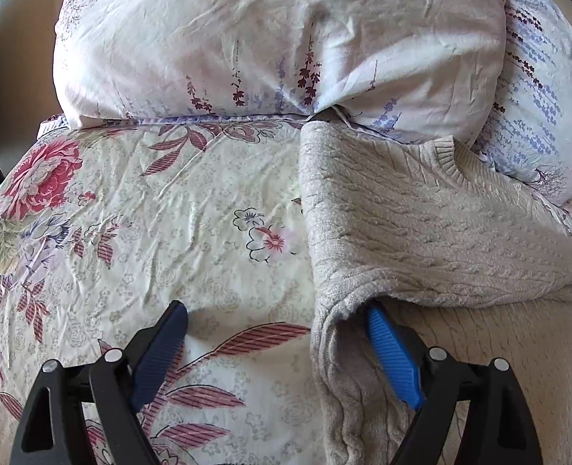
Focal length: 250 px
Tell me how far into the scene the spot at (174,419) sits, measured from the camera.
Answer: 76 mm
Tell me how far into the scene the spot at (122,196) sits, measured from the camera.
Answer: 150 mm
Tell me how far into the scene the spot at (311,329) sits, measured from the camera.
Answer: 101 mm
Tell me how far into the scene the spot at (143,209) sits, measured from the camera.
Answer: 145 mm
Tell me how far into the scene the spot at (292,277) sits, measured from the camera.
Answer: 128 mm
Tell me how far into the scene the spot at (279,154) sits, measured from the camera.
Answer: 190 mm
